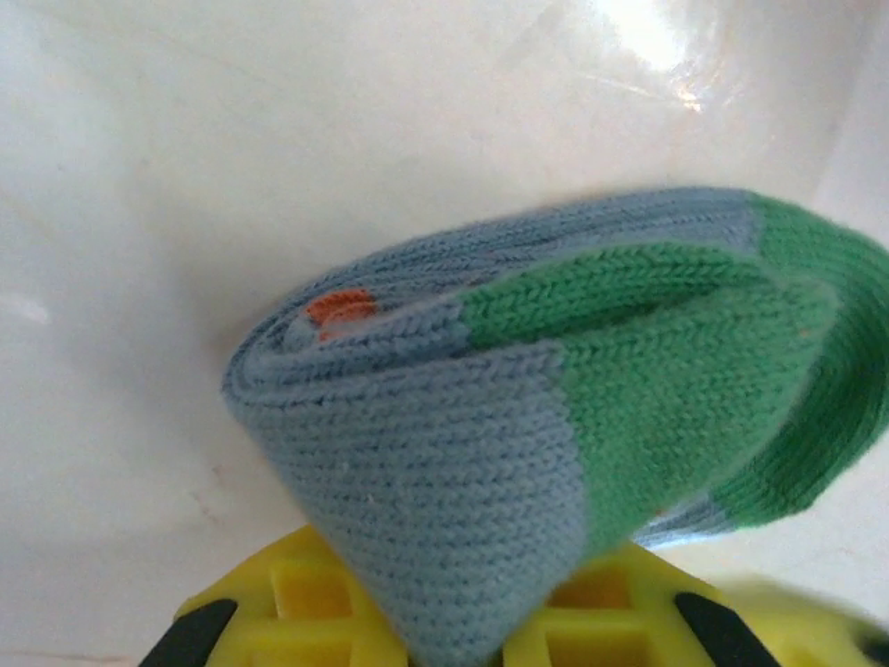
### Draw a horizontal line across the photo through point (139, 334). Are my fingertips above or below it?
below

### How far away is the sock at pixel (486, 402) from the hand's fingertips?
1.9 inches

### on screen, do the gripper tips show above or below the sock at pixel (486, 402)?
below

